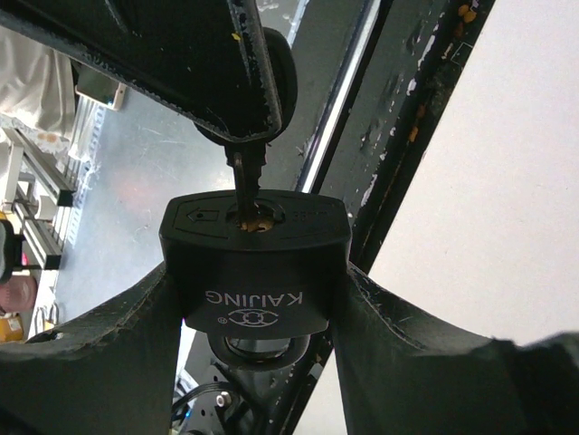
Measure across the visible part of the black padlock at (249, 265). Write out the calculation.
Actual span ≈ 5.5 cm
Edge pixels: (166, 265), (346, 265)
Apparent span = 346 - 166 = 180 px
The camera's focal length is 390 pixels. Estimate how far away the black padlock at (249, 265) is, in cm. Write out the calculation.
Distance from the camera = focal length * actual span / apparent span = 390 * 5.5 / 180 = 11.9 cm
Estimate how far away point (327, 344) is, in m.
0.30
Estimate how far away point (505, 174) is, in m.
0.22
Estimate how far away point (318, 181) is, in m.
0.30
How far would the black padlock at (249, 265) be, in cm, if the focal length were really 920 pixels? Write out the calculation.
Distance from the camera = focal length * actual span / apparent span = 920 * 5.5 / 180 = 28.1 cm
